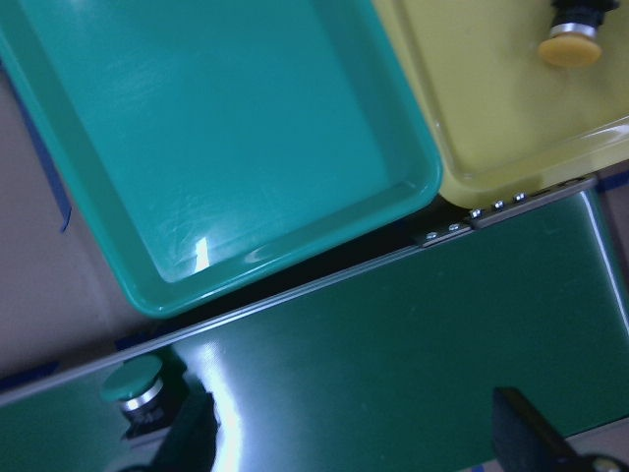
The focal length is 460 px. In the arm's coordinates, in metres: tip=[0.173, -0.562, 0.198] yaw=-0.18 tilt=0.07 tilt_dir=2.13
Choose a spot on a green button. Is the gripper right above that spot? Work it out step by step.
Green button: at (136, 376)
Where the gripper would land: (345, 313)
Gap right in the picture ≈ -0.136 m
Gap up in the picture ≈ -0.038 m
Picture right, in the arm's axes = (cos(yaw), sin(yaw)) = (cos(-0.18), sin(-0.18)) = (0.984, -0.179)
Picture up, in the arm's axes = (-sin(yaw), cos(yaw)) = (0.179, 0.984)
Move = gap right × picture right + gap up × picture up = -0.136 × (0.984, -0.179) + (-0.038) × (0.179, 0.984) = (-0.141, -0.013) m
Target = tip + move = (0.173, -0.562) + (-0.141, -0.013) = (0.032, -0.575) m
Length of the move = √((-0.141)² + (-0.013)²) = 0.142 m
Lined up (within 0.02 m)? 0.142 ≥ 0.02, so no
